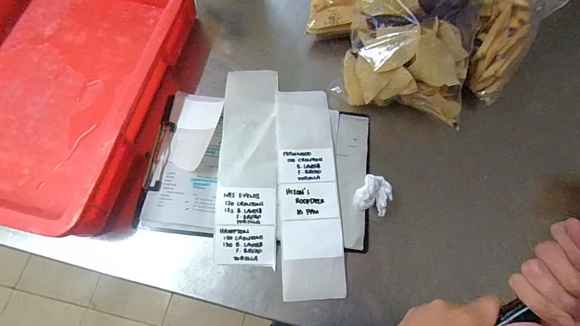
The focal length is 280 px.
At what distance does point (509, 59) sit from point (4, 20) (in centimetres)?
89.6

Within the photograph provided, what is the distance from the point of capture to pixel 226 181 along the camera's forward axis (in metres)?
0.42

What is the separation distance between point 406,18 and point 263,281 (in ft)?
1.39

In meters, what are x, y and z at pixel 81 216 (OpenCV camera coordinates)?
(-0.266, 0.068, 0.357)

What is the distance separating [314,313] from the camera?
390 mm

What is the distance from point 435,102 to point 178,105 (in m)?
0.42

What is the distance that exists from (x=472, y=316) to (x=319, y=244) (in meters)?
0.23

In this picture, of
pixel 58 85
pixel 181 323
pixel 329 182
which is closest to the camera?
pixel 329 182

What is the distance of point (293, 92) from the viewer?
489mm

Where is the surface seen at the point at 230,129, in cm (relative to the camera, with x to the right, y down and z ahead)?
(-9.6, -5.3, 45.1)

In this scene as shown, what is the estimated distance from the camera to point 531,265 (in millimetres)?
198

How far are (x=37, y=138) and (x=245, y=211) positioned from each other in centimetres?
36.4

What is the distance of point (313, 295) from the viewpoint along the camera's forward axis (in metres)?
0.39

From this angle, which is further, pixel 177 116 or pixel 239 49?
pixel 239 49

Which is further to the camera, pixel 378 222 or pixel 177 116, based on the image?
pixel 177 116

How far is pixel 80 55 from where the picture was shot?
50.3 centimetres

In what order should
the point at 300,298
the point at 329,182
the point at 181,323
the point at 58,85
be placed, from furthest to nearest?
the point at 181,323 → the point at 58,85 → the point at 329,182 → the point at 300,298

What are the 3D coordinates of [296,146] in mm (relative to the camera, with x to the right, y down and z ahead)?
(10, -26, 448)

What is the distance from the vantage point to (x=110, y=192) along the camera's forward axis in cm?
40.7

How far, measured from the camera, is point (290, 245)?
0.40 metres

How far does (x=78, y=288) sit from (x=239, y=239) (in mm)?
1101

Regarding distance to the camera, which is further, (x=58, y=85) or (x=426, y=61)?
(x=58, y=85)

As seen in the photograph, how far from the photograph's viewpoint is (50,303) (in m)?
1.10
